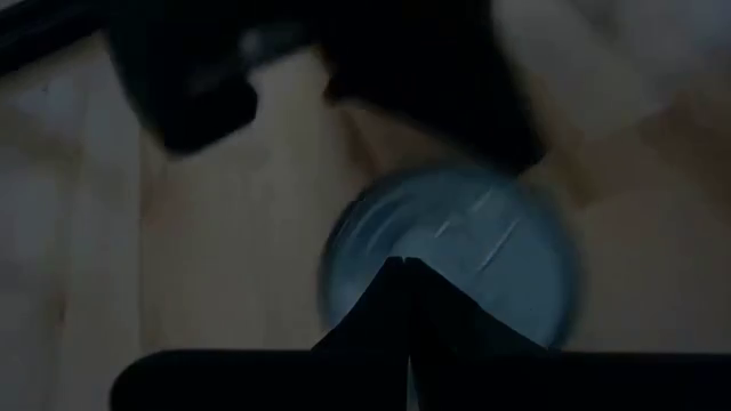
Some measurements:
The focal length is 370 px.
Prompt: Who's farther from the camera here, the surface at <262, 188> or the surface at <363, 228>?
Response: The surface at <262, 188>.

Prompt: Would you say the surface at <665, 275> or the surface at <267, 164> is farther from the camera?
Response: The surface at <267, 164>.

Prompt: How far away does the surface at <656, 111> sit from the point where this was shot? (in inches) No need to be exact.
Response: Around 6 inches.

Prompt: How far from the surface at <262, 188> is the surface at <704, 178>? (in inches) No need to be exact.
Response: Around 8 inches.

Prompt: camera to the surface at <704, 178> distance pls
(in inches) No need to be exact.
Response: Around 6 inches.

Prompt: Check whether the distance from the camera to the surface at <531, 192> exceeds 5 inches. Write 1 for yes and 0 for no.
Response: 1

